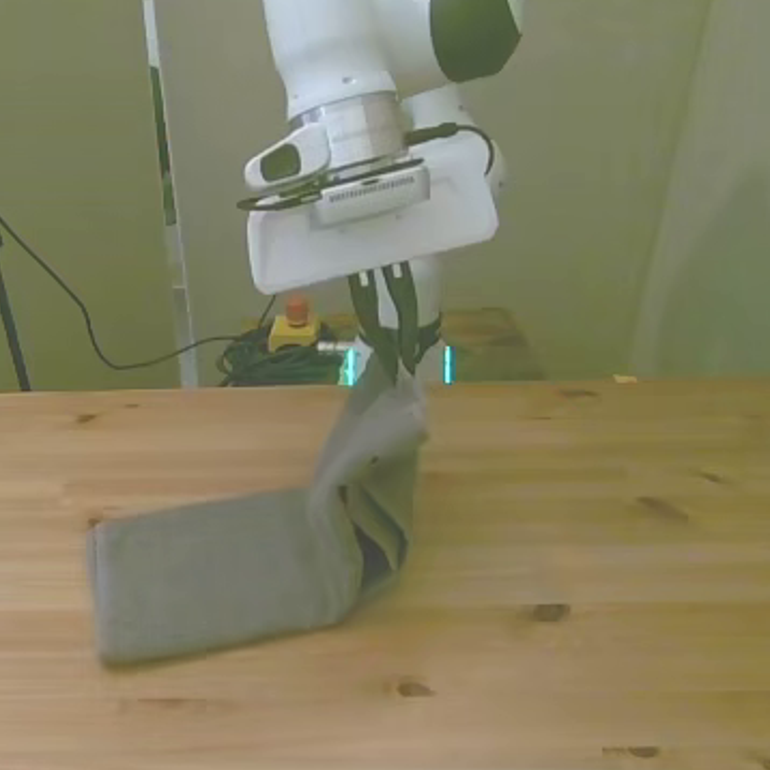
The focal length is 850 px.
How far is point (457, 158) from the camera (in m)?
0.657
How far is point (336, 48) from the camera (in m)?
0.613
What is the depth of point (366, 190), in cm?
64.8
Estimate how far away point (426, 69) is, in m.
0.679
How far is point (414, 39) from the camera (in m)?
0.664
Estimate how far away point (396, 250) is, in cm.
67.2
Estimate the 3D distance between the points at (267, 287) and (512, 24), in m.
0.278
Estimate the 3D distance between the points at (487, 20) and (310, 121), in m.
0.158
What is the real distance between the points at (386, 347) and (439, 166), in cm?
14.5
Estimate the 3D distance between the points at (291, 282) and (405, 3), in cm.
23.2
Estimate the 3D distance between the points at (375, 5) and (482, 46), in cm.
9.4
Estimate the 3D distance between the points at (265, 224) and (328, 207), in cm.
5.1
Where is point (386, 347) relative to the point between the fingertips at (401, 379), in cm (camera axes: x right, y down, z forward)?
-1.5, -2.5, -1.8
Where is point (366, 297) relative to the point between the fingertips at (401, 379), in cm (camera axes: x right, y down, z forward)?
-3.2, -6.4, -2.8
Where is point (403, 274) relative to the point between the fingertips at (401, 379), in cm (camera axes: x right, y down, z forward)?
-0.3, -8.2, -3.2
